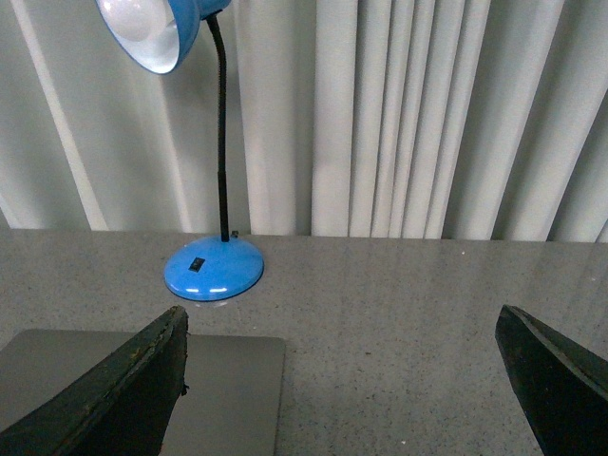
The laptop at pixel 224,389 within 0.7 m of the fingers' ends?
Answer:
yep
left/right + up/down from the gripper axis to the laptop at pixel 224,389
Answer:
8.6 cm to the left, 24.7 cm down
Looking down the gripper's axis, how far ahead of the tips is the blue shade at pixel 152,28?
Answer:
32.6 cm
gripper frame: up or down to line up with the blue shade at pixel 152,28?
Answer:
up
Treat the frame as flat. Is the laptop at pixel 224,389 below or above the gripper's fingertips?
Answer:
below
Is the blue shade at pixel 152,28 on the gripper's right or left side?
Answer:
left
